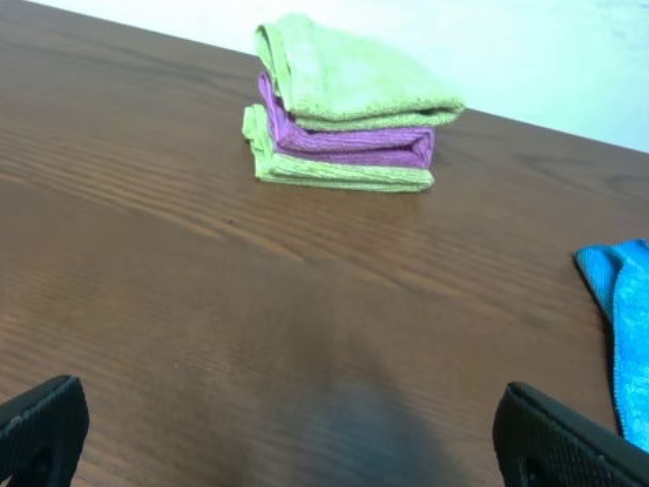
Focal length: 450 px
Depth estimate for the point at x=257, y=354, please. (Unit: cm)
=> about 26.1 cm
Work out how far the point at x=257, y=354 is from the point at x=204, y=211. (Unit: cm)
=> about 13.4 cm
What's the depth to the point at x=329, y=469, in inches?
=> about 8.8 in
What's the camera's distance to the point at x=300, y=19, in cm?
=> about 38.0 cm
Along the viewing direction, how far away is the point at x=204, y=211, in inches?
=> about 13.5 in
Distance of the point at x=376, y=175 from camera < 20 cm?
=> nope
